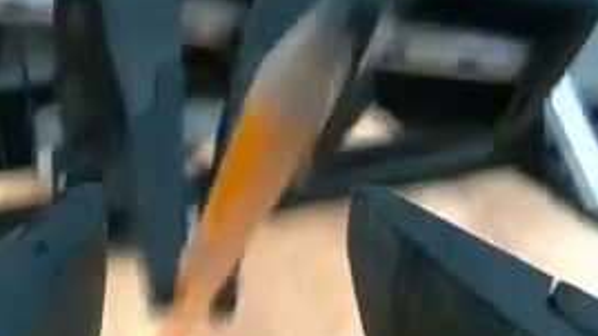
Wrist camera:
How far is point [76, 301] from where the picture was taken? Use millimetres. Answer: 81 millimetres
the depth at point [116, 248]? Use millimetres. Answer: 603 millimetres
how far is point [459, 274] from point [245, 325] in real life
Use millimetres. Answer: 445 millimetres
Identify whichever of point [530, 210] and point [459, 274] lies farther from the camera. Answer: point [530, 210]
